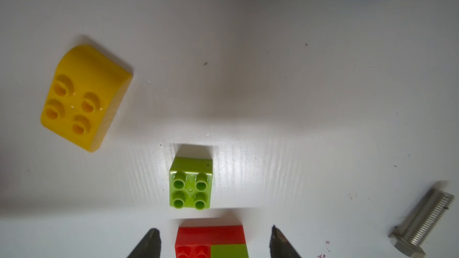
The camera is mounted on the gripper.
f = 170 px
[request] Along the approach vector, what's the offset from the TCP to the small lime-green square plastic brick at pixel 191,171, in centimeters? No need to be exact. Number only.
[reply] 4
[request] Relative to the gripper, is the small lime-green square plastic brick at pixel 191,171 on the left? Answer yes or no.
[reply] yes
